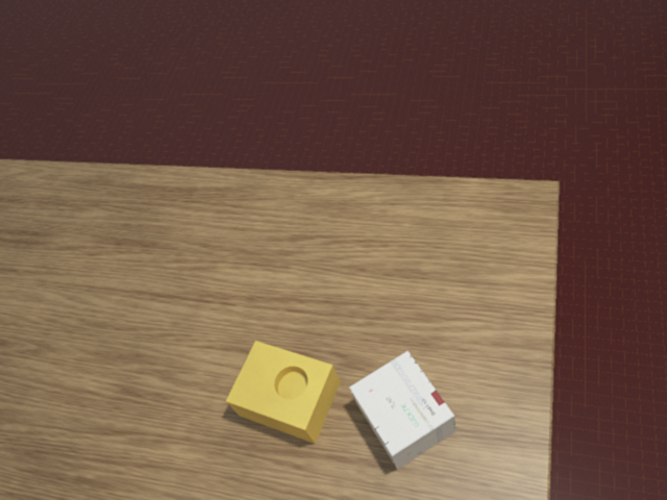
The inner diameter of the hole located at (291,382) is 2.9 cm.
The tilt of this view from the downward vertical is 35°.
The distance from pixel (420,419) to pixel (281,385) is 12.3 cm.
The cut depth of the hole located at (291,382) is 1.2 cm.
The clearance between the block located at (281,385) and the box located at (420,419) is 2.1 cm.
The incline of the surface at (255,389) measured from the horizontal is 0°.
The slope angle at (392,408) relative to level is 0°.
